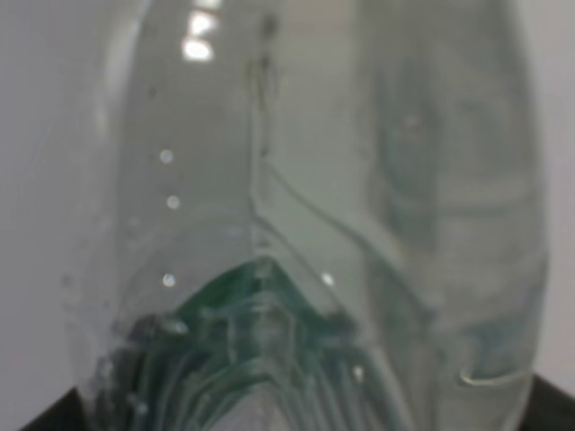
Let me know the depth of the spot at 49,149.
Answer:
About 30.4 centimeters.
Let me know the depth of the spot at 542,26.
Answer:
About 24.5 centimeters.
How far off is the spot at 542,26 from the spot at 49,149?
Answer:
About 25.6 centimeters.
